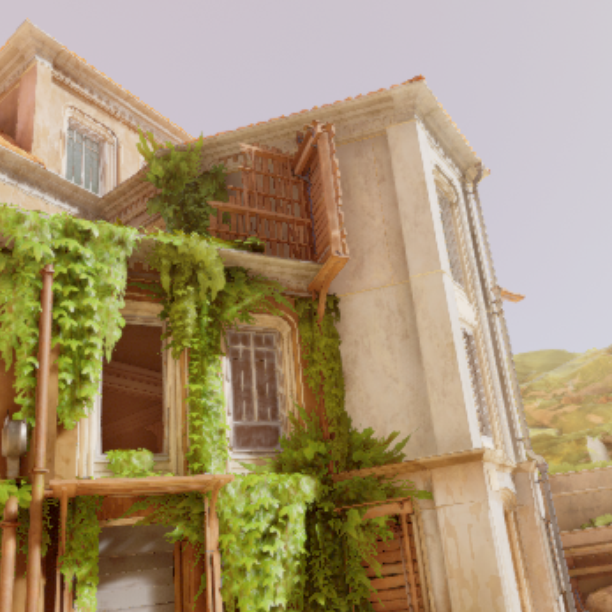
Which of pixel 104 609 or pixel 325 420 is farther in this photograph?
pixel 325 420

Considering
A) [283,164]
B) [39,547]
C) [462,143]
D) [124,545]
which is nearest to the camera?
[39,547]

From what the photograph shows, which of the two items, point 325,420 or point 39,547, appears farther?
point 325,420

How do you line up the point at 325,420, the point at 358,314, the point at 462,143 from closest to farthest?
the point at 325,420, the point at 358,314, the point at 462,143

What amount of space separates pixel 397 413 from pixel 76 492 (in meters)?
5.70

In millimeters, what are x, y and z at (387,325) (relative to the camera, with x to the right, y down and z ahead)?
(1746, 437, 11789)

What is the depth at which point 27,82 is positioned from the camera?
55.9 feet

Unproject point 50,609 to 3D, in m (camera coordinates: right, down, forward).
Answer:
(-3.72, 4.49, 8.37)

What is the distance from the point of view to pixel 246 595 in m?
9.04

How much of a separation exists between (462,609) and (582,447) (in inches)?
443

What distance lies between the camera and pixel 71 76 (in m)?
17.8

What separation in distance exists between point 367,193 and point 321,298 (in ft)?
9.55

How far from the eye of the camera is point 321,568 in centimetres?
963

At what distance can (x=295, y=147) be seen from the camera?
14277 millimetres

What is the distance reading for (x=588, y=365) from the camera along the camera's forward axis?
26675mm

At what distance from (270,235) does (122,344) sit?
172 inches

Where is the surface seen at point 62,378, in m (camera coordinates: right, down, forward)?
(-3.86, 1.26, 9.85)

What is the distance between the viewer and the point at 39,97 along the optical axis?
651 inches

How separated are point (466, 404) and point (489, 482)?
5.12 feet

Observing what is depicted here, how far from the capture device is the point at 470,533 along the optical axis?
9248 millimetres

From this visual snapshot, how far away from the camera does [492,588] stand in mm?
8740

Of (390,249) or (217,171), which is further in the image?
(217,171)

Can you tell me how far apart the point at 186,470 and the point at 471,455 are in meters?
5.11
